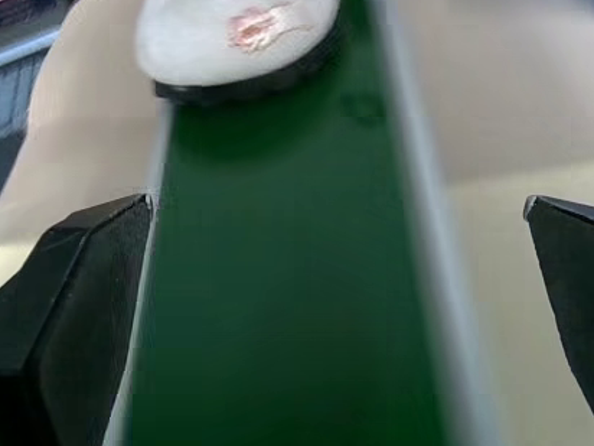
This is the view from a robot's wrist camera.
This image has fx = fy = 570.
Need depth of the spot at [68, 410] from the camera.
68 millimetres or so.
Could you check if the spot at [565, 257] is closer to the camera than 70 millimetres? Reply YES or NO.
NO.
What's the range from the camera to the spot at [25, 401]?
It's about 61 millimetres away.
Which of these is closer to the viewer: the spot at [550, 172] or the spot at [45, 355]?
The spot at [45, 355], I think.
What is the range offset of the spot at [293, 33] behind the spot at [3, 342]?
111 millimetres behind.
